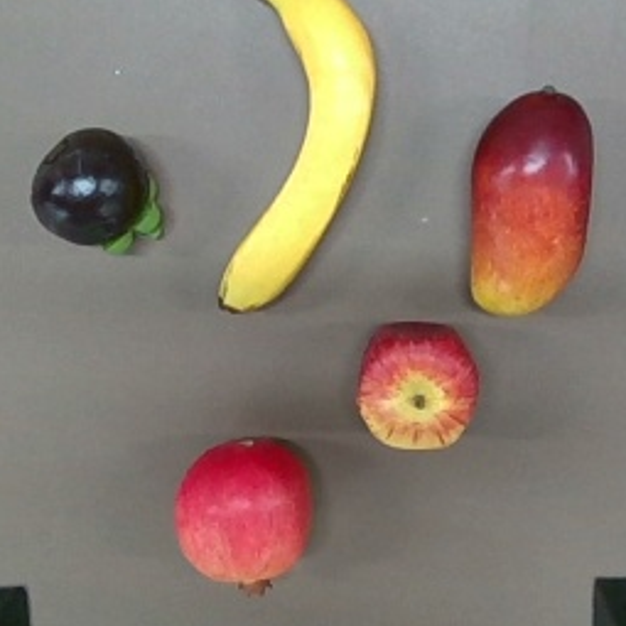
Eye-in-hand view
> With x increasing to the right across the image, is the x-coordinate of the fruit at x=531, y=182 less than that of the banana at x=330, y=38?
no
> Suppose a detector swapped the horizontal pixel positions of the banana at x=330, y=38 and the fruit at x=531, y=182, with x growing rightward. Would the x-value it gives the fruit at x=531, y=182 be too large or too small?
too small
